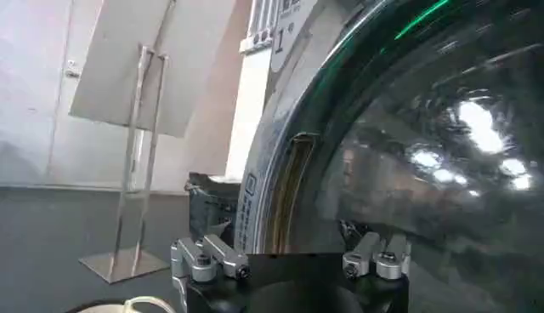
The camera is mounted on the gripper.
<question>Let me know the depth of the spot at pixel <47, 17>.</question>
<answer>2575mm</answer>
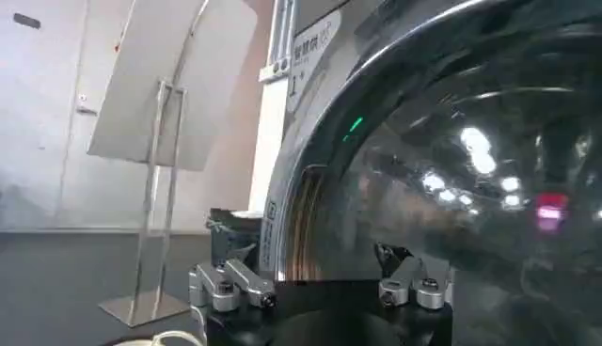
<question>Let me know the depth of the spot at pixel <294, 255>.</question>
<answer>383mm</answer>
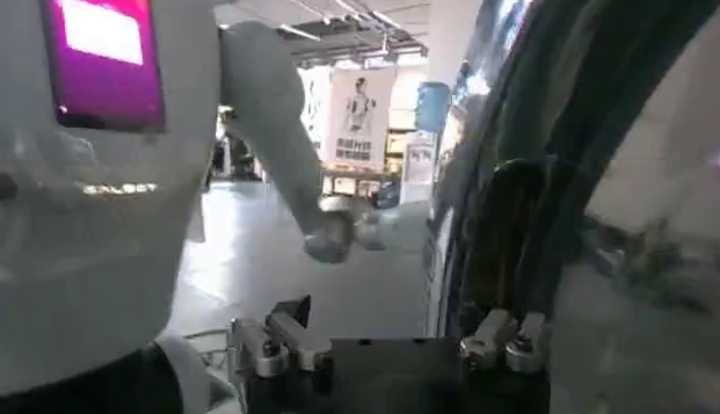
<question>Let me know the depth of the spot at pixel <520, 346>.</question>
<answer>142mm</answer>
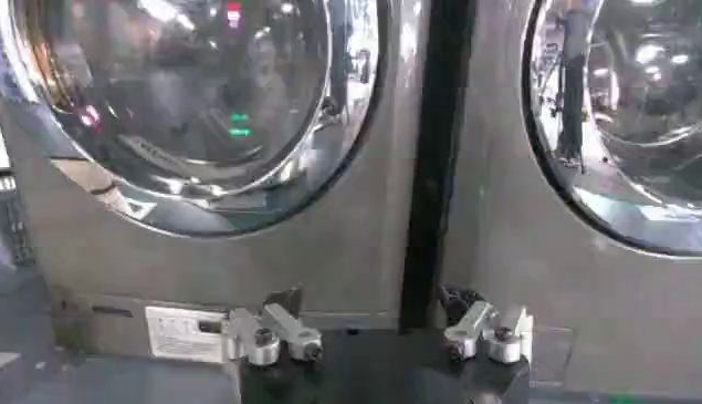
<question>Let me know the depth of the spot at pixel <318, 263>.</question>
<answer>715mm</answer>
